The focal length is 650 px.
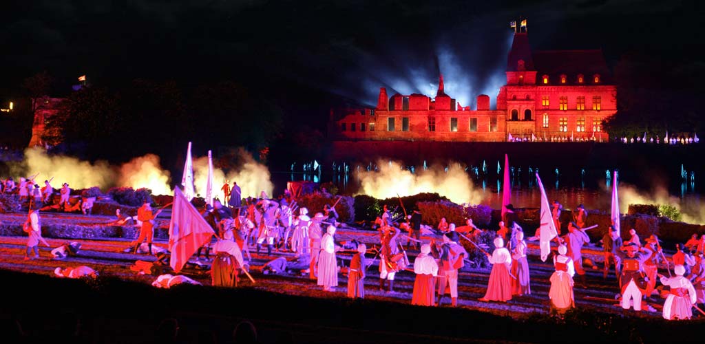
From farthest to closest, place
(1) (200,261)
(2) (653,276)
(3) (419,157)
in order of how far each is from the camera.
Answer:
(3) (419,157) → (1) (200,261) → (2) (653,276)

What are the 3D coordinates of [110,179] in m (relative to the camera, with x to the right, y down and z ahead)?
(-14.73, 0.44, 39.28)

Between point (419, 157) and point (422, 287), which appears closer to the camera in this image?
point (422, 287)

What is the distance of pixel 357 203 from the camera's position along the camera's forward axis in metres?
26.5

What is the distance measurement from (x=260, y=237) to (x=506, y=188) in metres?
7.15

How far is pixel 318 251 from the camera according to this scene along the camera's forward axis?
46.1ft

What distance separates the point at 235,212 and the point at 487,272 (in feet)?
21.3

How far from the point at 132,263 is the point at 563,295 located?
990 centimetres

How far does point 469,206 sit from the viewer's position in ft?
79.9

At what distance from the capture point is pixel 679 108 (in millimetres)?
70688

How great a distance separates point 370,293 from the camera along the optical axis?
12.7m

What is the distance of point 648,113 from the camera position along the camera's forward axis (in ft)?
235

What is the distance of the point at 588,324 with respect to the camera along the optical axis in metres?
8.28

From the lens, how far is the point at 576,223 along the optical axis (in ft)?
61.9

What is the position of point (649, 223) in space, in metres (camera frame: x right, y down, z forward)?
(9.78, 1.69, 21.23)

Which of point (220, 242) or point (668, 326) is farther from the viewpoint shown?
point (220, 242)

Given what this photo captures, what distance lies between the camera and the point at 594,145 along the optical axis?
67188 mm

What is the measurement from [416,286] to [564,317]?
9.93 feet

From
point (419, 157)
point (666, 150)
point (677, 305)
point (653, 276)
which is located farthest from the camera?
point (419, 157)

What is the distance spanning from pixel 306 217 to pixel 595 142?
57953 mm

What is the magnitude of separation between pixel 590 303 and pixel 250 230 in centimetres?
916

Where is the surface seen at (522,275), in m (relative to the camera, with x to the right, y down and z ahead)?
(3.38, 2.06, 12.80)

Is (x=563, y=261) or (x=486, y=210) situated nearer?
(x=563, y=261)
